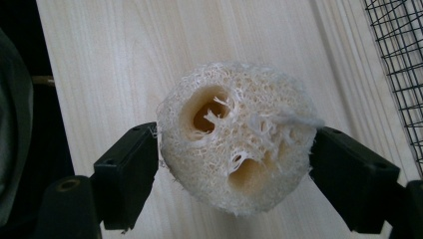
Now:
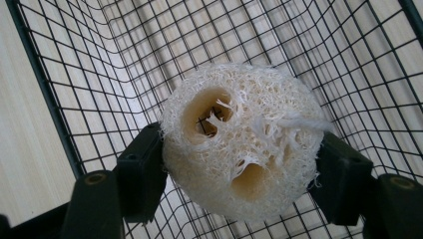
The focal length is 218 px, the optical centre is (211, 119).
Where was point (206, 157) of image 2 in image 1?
moved
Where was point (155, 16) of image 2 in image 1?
out of view
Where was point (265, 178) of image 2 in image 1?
moved
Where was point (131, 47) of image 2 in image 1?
out of view
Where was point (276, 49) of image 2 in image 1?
out of view
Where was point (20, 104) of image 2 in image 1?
out of view
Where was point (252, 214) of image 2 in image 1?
moved
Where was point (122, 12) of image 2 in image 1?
out of view
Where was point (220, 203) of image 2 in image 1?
moved
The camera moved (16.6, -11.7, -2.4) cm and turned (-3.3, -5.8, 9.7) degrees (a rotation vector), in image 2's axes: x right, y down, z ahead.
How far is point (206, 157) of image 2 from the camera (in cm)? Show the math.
Same point in image 1: it moved, so can't triangulate
Depth ≈ 7.9 cm
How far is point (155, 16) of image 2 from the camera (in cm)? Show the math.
Same point in image 1: out of view, so can't triangulate
Depth ≈ 17.1 cm
